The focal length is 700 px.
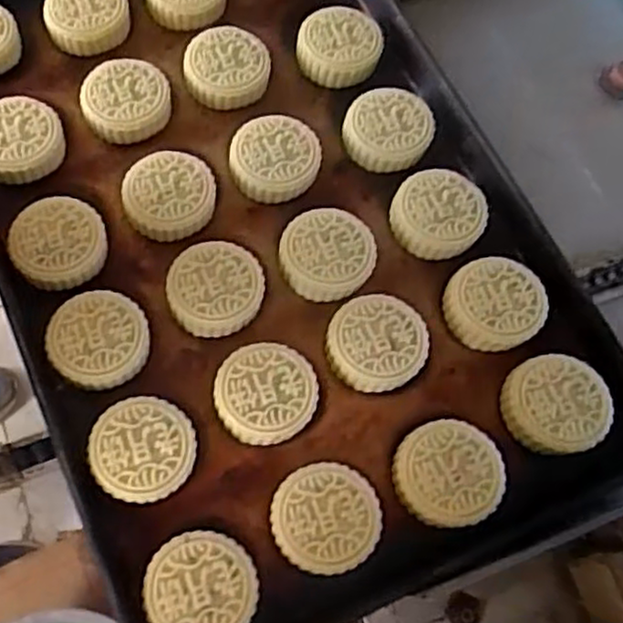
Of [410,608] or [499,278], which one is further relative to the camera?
[499,278]

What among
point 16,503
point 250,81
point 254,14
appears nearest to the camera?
point 250,81

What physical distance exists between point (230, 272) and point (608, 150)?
41.8cm

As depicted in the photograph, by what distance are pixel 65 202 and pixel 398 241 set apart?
0.867 feet

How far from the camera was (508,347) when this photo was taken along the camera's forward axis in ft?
1.775

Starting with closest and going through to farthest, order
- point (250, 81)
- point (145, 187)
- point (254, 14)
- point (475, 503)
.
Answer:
point (475, 503) < point (145, 187) < point (250, 81) < point (254, 14)

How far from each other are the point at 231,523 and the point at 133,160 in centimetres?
29.6

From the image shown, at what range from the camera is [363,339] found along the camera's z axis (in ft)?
1.676

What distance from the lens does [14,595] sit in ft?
1.858

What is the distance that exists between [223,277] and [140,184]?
0.334 ft

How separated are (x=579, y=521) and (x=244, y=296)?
0.269m

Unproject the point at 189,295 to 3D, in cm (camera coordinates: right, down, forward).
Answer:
(-9.0, -1.2, 50.3)

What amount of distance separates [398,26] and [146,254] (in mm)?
307

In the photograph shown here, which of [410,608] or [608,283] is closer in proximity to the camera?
[410,608]

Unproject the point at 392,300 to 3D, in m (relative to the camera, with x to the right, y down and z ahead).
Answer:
(0.059, -0.008, 0.527)

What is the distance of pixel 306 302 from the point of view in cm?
54.6

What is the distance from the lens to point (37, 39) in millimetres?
602

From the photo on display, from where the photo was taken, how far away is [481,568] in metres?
0.455

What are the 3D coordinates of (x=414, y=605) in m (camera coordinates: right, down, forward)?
(0.070, 0.204, 0.492)

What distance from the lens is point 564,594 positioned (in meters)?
0.531

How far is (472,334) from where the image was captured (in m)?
0.538

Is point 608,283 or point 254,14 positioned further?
point 254,14

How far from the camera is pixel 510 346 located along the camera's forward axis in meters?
0.540
